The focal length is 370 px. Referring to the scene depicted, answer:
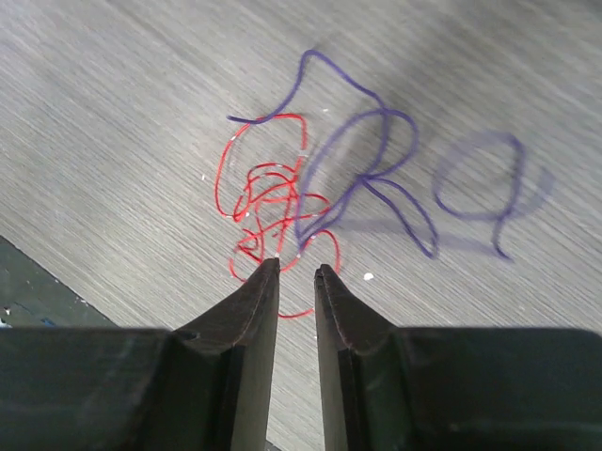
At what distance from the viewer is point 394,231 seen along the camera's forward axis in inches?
7.73

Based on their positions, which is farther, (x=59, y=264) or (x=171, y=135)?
(x=59, y=264)

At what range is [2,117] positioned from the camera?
25.1 centimetres

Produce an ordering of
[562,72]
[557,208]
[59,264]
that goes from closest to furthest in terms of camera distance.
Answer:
[562,72]
[557,208]
[59,264]

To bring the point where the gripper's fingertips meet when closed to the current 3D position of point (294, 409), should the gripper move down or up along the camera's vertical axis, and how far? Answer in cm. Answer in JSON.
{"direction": "down", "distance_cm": 12.4}

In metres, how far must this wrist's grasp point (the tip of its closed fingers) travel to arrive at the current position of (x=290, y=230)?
0.069

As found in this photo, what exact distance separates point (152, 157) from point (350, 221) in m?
0.127

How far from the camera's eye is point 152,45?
0.195m

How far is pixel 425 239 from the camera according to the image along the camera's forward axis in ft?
0.632

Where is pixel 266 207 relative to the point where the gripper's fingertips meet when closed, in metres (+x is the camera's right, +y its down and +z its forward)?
(-0.018, -0.028, 0.066)

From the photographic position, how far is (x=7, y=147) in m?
0.262

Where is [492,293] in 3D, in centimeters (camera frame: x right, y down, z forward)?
(10.1, 3.6, 19.4)

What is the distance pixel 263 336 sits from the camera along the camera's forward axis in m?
0.096

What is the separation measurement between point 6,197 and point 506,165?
0.346 meters

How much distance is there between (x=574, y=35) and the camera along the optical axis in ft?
0.459

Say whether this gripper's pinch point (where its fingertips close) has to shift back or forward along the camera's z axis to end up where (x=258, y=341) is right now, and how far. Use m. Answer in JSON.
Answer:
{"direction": "back", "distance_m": 0.064}

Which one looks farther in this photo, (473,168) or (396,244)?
(396,244)

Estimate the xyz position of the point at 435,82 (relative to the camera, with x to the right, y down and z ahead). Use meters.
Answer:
(0.059, -0.063, 0.161)

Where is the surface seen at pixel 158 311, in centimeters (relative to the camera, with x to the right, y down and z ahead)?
(-11.2, 6.7, 28.5)

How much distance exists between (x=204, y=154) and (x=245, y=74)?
5.3 cm

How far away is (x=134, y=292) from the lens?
0.285m

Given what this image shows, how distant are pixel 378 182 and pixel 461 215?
44mm

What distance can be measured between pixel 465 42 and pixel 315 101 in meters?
0.069

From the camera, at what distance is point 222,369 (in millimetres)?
49

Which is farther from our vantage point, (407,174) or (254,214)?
(254,214)

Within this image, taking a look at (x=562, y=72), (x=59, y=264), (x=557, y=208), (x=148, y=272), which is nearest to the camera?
(x=562, y=72)

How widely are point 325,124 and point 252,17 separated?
0.061 meters
